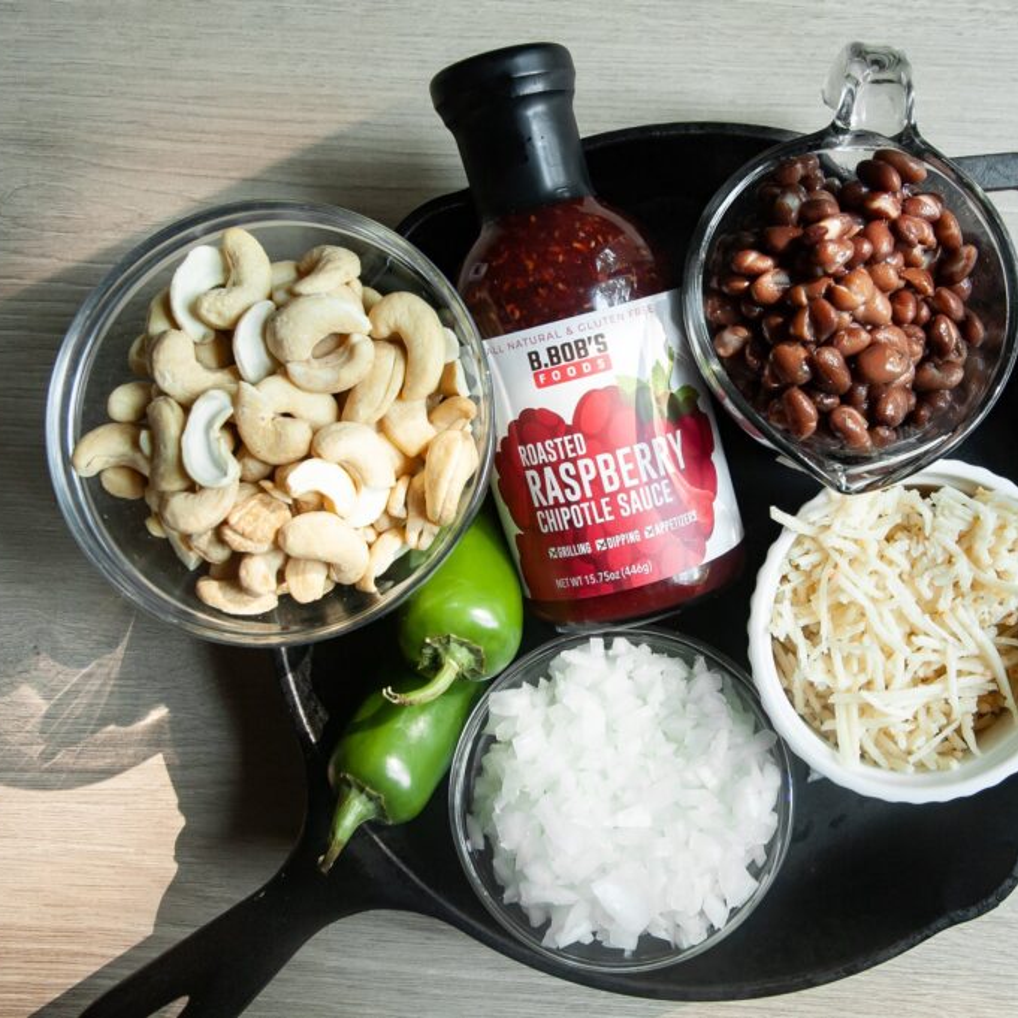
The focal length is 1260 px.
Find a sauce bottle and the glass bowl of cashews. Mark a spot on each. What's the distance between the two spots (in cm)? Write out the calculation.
Sauce bottle: pixel (582, 365), depth ≈ 38.4 cm
Glass bowl of cashews: pixel (269, 422), depth ≈ 35.1 cm
Offset in the image plane ≈ 8.7 cm
Depth offset = 38.4 - 35.1 = 3.3 cm
Distance = sqrt(offset in the image plane^2 + depth offset^2) = sqrt(8.7^2 + 3.3^2) = 9.3 cm
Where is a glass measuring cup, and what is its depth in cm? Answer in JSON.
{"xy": [981, 227], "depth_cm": 41.0}
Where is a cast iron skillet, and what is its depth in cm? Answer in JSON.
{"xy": [839, 828], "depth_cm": 44.5}
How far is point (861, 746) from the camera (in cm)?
40.8
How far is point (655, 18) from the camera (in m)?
0.447
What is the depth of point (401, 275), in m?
0.388
